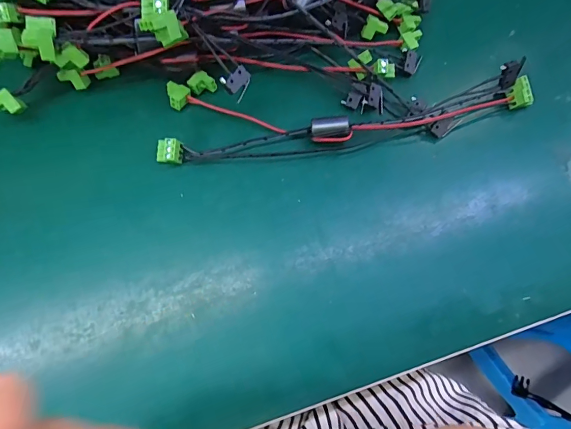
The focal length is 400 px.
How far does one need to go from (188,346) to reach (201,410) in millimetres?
40

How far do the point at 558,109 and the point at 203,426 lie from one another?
358mm

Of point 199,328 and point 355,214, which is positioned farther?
point 355,214

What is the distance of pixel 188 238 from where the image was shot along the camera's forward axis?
0.285m

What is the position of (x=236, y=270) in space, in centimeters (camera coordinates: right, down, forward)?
(-3.4, 3.9, 28.1)

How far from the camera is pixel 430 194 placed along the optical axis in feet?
0.994

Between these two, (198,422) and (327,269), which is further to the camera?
(327,269)

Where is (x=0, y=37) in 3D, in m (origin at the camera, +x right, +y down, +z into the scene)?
(-0.187, -0.116, 0.263)

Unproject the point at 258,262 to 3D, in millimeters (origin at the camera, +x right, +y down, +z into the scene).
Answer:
(-19, 33, 282)

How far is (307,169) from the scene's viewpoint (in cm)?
30.6

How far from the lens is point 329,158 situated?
0.309 metres

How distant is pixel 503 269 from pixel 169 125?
0.891ft

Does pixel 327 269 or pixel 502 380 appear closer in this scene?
pixel 327 269

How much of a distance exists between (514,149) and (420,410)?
28.0cm

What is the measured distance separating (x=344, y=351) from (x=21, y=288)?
0.225 metres

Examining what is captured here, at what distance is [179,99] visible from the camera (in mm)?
306

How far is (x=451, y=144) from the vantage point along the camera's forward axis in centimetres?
31.4

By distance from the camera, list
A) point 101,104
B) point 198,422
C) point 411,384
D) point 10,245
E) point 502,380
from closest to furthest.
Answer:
point 198,422 → point 10,245 → point 101,104 → point 411,384 → point 502,380

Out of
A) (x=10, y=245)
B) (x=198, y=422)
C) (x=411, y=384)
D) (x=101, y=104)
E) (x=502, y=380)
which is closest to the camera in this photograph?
(x=198, y=422)

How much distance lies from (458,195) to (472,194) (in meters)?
0.011

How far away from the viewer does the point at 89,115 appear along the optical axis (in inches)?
12.25

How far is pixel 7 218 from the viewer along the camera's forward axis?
0.946 feet

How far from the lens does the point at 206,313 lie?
0.892 ft
